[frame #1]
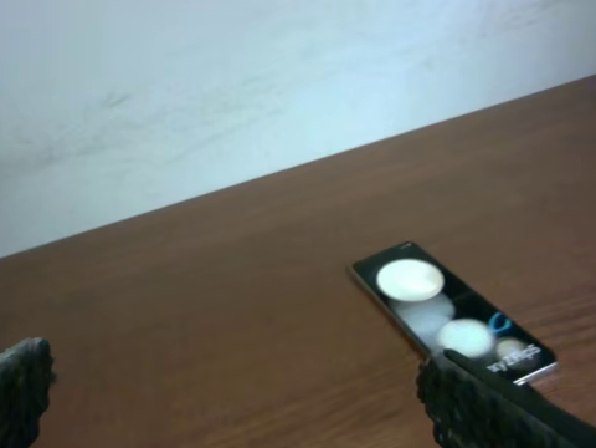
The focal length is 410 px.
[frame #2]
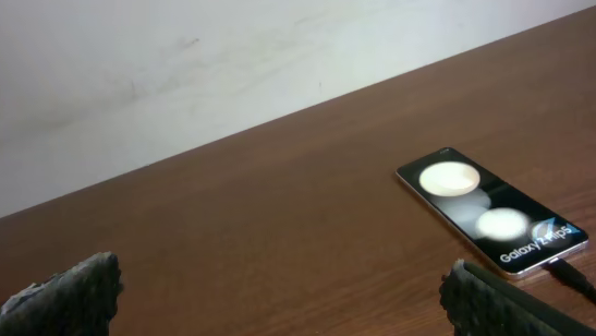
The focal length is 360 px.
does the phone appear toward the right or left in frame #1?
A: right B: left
A
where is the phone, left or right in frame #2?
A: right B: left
A
